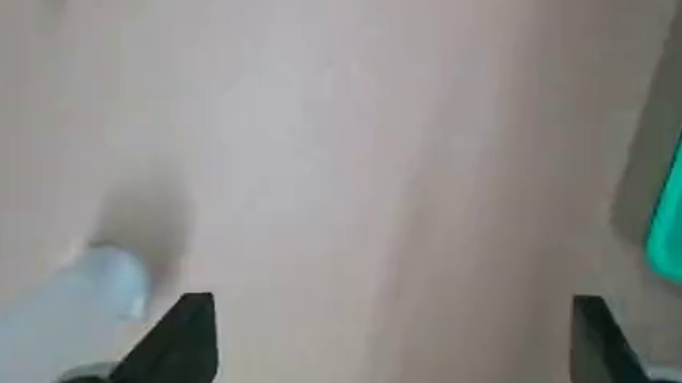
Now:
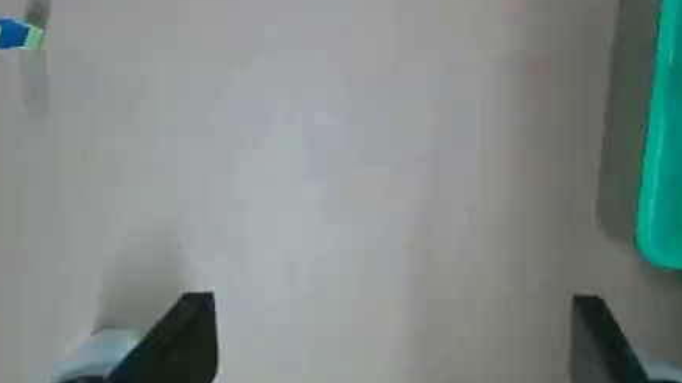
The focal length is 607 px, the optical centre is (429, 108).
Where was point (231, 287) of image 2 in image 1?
[231, 228]
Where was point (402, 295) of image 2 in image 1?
[403, 263]
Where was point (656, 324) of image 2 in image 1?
[649, 330]
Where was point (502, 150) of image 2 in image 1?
[530, 135]
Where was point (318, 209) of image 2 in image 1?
[332, 165]
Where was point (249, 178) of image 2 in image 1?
[266, 122]
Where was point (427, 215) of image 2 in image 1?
[442, 189]
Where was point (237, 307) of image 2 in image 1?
[235, 249]
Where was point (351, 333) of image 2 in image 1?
[346, 292]
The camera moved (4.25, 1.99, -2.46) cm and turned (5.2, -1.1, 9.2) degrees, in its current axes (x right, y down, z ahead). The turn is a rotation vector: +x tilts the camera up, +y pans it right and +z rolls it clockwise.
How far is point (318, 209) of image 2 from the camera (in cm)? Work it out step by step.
Match in image 1: (332, 165)
Lens distortion: small
Corrected for the turn = (332, 165) rotated by (-5.2, 1.1, -9.2) degrees = (358, 235)
Parallax in x = 358 − 318 = 40 px
Pixels from centre = 358 − 429 = -71 px
Depth = (focal length × move right − pixels from centre × move ahead) / parallax = (607 × 4.25 − (-71) × (-2.46)) / 40 = (2579.75 − 174.66) / 40 = 2405.09 / 40 = 60.1 cm
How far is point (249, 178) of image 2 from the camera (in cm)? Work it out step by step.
Match in image 1: (266, 122)
Lens distortion: small
Corrected for the turn = (266, 122) rotated by (-5.2, 1.1, -9.2) degrees = (286, 202)
Parallax in x = 286 − 249 = 37 px
Pixels from centre = 286 − 429 = -143 px
Depth = (focal length × move right − pixels from centre × move ahead) / parallax = (607 × 4.25 − (-143) × (-2.46)) / 37 = (2579.75 − 351.78) / 37 = 2227.97 / 37 = 60.2 cm
